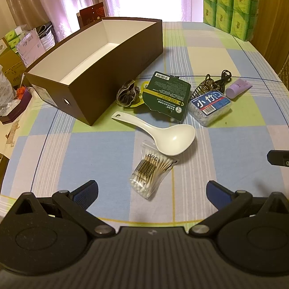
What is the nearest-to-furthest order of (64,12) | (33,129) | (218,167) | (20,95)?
(218,167) < (33,129) < (20,95) < (64,12)

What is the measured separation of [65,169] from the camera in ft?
0.988

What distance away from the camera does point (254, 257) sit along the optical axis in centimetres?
3.7

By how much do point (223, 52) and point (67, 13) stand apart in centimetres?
155.0

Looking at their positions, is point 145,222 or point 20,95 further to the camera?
point 20,95

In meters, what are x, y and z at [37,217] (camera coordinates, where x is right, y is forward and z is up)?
(-0.050, 0.059, -0.034)

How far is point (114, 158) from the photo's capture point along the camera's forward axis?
0.998 feet

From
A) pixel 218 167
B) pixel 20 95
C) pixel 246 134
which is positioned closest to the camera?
pixel 218 167

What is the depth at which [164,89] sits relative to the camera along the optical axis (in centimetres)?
33.2

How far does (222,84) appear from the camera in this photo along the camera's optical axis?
35.5 centimetres

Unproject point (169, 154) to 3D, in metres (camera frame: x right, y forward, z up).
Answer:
(0.041, 0.272, -0.016)

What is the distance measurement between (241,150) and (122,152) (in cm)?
22.9

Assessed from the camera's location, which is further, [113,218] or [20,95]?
[20,95]

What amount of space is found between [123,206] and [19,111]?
1.017 metres

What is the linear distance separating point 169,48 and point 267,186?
0.501 m

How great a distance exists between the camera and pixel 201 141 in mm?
301

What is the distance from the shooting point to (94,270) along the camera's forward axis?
3.9 cm

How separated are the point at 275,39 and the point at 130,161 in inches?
41.42

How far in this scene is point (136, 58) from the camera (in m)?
0.376

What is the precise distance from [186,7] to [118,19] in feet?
3.877

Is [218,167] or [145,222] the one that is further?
[218,167]

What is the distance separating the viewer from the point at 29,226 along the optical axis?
0.052 metres

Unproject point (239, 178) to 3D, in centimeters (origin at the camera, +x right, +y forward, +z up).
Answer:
(16.6, 25.3, -6.2)
